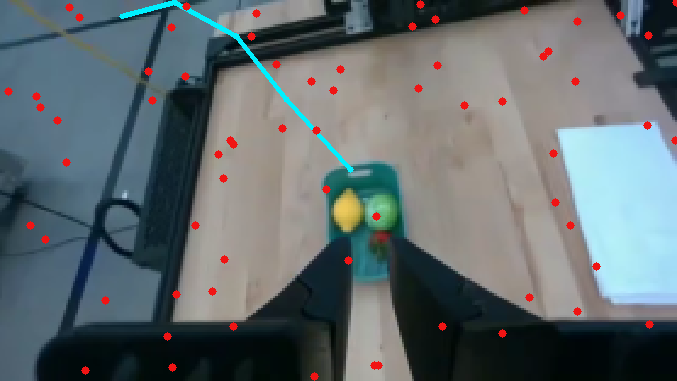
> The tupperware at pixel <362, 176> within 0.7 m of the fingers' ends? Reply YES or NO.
YES
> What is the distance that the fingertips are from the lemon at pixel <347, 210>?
Approximately 0.345 m
